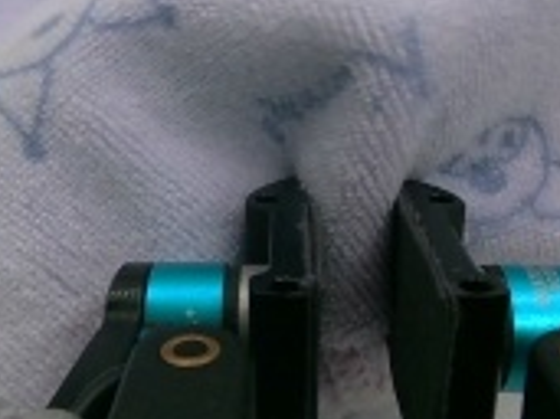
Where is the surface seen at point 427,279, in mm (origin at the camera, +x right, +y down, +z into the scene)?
(17, 8, 83)

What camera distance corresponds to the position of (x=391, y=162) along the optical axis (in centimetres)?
9.9

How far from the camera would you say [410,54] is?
95mm

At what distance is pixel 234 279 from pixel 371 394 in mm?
31

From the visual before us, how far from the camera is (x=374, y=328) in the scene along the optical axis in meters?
0.102

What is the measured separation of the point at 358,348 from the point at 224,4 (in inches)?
2.01

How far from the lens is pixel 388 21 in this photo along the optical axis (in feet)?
0.307

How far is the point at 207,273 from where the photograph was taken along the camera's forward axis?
0.279 feet

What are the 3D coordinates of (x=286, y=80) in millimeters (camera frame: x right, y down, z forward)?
(1, -18, 97)

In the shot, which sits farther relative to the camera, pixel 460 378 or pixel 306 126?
pixel 306 126

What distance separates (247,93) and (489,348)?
0.047 m

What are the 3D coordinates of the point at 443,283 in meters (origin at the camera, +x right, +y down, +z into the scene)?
(0.018, 0.008, 0.079)

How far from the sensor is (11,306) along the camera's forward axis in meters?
0.095

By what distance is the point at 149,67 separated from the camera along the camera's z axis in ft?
0.318

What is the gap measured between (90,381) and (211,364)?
14 mm

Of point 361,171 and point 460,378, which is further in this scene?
point 361,171

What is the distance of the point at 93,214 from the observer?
0.097 metres

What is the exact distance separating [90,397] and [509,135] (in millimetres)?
77

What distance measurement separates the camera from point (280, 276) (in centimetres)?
7.9

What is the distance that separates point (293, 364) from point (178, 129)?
0.039 meters
